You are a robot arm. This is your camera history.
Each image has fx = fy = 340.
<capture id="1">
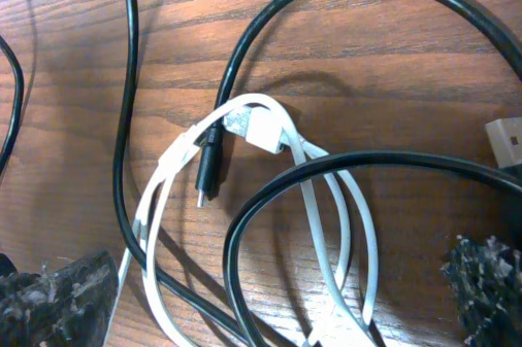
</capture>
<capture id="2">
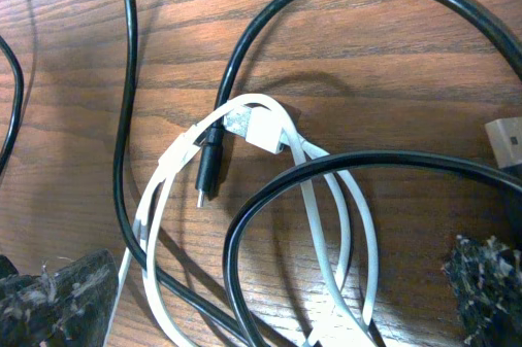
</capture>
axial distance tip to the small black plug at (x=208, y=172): 4.4 cm
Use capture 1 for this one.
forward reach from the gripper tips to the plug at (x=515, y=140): 1.5 cm
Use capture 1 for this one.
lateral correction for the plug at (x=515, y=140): right by 6.7 cm
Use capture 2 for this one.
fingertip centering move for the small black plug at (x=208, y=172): left by 2.6 cm, up by 1.3 cm
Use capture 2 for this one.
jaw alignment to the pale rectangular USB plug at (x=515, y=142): right by 6.7 cm, up by 3.7 cm
